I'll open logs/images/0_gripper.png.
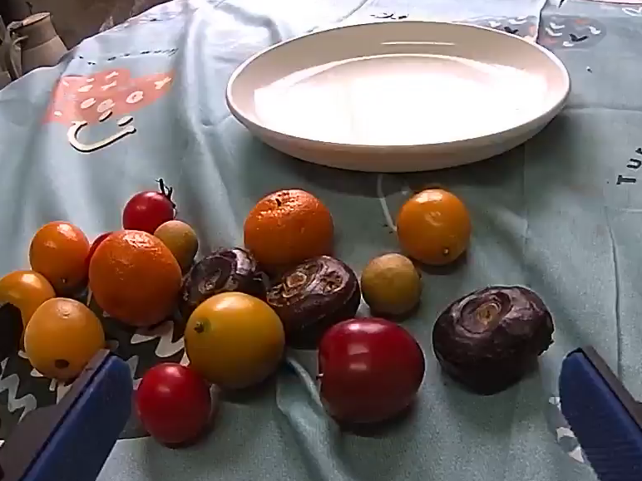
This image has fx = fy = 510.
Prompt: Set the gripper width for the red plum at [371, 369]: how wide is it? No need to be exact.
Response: Roughly 4 cm.

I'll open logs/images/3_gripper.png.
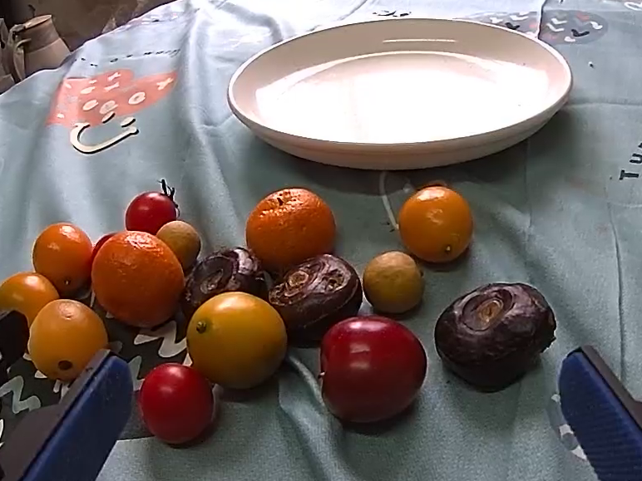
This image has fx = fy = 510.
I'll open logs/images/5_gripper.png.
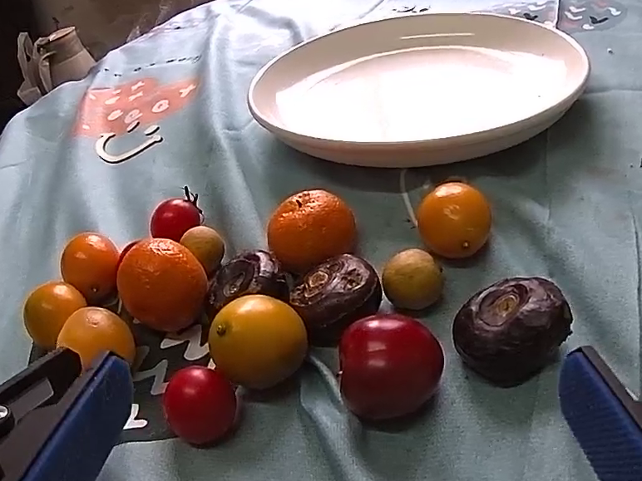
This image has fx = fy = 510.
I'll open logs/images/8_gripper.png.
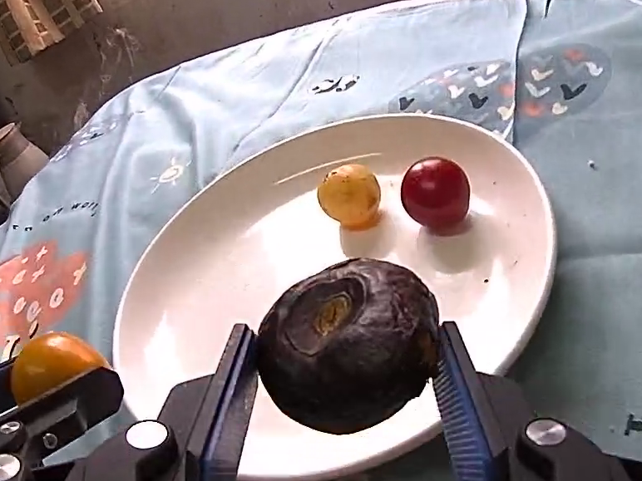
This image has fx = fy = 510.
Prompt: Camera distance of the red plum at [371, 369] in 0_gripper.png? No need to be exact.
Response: The camera is 17 cm from the red plum at [371, 369] in 0_gripper.png.

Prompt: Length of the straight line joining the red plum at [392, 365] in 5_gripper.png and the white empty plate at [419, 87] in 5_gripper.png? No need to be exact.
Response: It comes to 27 cm.

